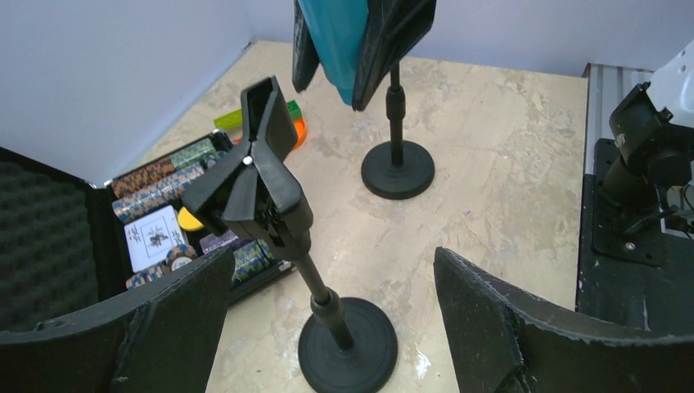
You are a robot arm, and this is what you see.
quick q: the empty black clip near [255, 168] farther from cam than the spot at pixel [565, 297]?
no

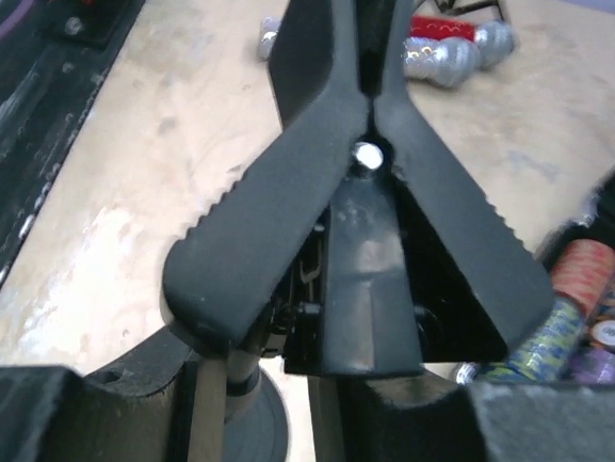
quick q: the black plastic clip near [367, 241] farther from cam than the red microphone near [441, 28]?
no

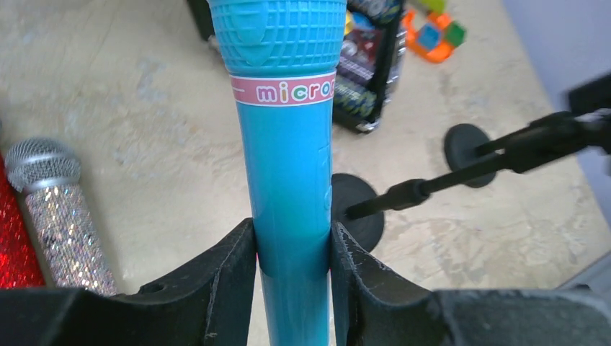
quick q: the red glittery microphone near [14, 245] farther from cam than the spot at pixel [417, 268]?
no

